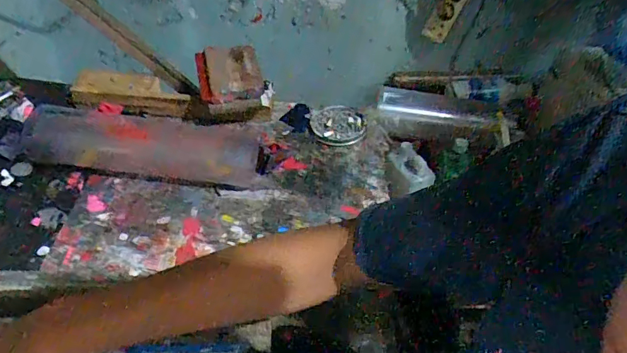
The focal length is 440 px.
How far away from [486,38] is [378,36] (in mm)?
310

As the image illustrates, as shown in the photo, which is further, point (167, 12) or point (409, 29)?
point (409, 29)

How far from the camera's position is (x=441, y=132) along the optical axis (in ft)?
3.177

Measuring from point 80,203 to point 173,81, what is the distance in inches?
11.02

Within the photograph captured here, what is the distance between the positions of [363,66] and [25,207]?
82.5 centimetres

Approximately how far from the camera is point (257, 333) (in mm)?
442

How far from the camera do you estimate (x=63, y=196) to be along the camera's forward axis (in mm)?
604

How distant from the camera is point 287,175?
2.218 ft

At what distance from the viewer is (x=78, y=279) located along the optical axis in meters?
0.523

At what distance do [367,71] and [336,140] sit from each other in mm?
499

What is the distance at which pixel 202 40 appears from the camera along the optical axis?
1.068 m

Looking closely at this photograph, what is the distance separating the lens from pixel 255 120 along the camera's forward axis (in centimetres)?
74.1

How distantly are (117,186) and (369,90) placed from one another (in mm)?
790

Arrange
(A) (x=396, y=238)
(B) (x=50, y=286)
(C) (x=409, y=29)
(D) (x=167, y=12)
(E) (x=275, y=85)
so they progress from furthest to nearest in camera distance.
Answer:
(E) (x=275, y=85)
(C) (x=409, y=29)
(D) (x=167, y=12)
(B) (x=50, y=286)
(A) (x=396, y=238)

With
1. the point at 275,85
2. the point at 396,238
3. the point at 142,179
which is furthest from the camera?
the point at 275,85

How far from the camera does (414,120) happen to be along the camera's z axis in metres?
0.940

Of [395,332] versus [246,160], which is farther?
[246,160]

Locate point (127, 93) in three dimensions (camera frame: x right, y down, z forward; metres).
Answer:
(-0.304, -0.136, 0.716)

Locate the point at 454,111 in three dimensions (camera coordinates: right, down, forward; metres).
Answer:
(0.307, -0.142, 0.952)

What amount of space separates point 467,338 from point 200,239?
350mm

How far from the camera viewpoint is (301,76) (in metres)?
1.196

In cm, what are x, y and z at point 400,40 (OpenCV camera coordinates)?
(21.7, -33.9, 108.6)

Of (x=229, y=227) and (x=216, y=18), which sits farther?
(x=216, y=18)
